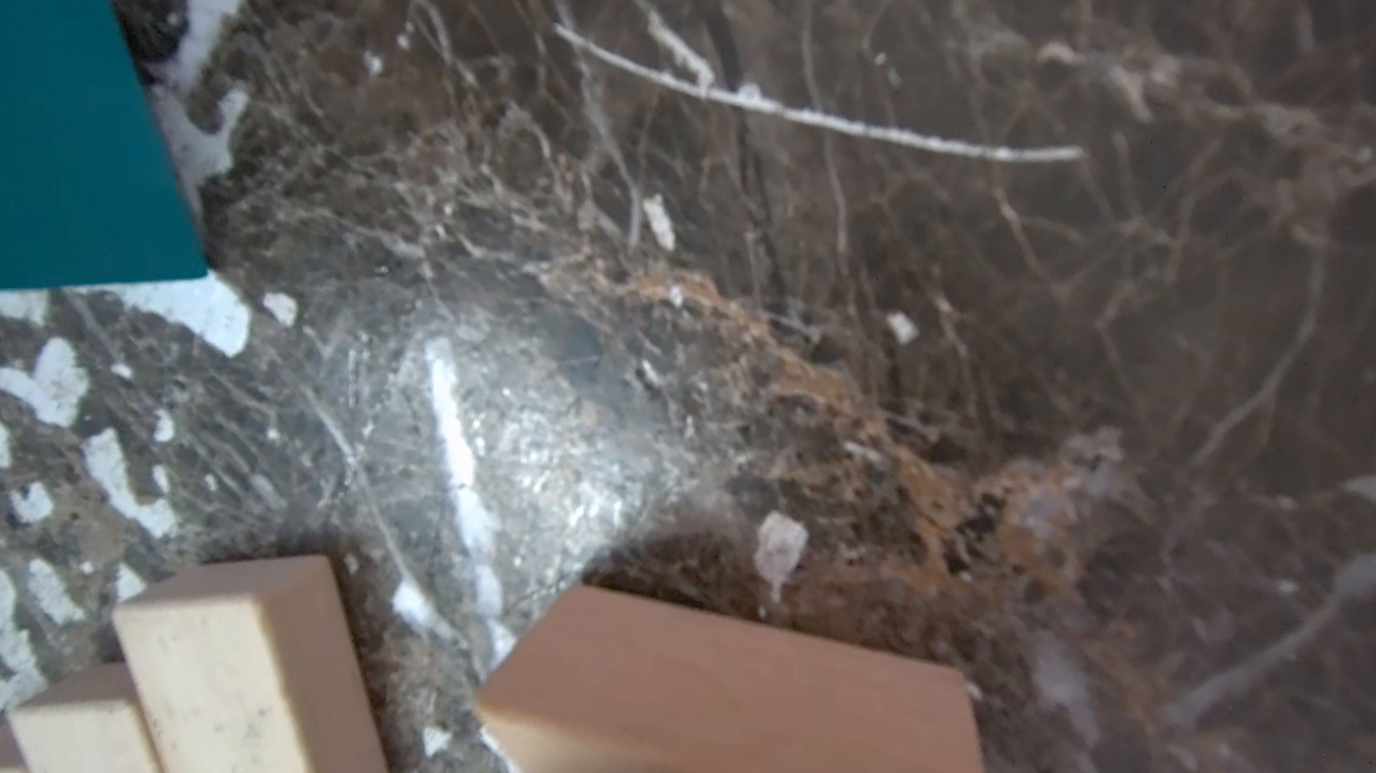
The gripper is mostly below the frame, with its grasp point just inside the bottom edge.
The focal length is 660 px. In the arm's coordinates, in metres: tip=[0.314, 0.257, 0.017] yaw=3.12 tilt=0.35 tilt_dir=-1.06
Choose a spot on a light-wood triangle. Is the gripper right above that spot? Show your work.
Light-wood triangle: pixel (747, 749)
Spot straight below the gripper: (739, 771)
Gap right in the image ≈ 0.005 m
Gap up in the image ≈ 0.018 m
Image right, in the arm's axes = (cos(yaw), sin(yaw)) = (cos(3.12), sin(3.12)) = (-1.000, 0.022)
Image up, in the arm's axes = (-sin(yaw), cos(yaw)) = (-0.022, -1.000)
Move = gap right × image right + gap up × image up = 0.005 × (-1.000, 0.022) + 0.018 × (-0.022, -1.000) = (-0.005, -0.018) m
Target = tip + move = (0.314, 0.257) + (-0.005, -0.018) = (0.309, 0.239) m
Distance to move = √((-0.005)² + (-0.018)²) = 0.019 m
Lined up (within 0.02 m)? 0.019 < 0.02, so yes
